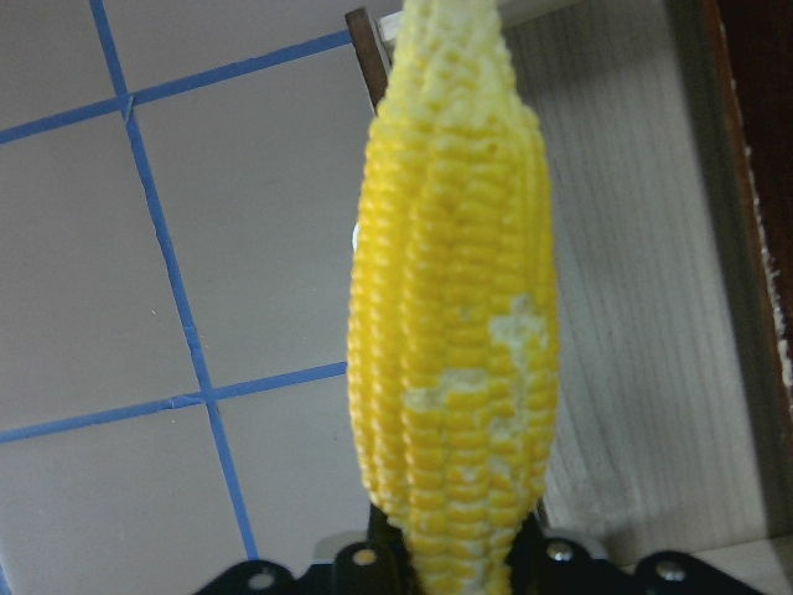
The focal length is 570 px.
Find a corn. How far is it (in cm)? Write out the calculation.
Location: (452, 348)
Edges: (351, 297), (555, 297)
Apparent span = 555 − 351 = 204 px
Physical span ≈ 4.4 cm
Distance = focal length × physical span / apparent span = 570 × 4.4 / 204 = 12.3 cm
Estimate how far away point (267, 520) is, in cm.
49.3
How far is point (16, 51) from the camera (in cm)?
44.7
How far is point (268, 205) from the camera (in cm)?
44.9
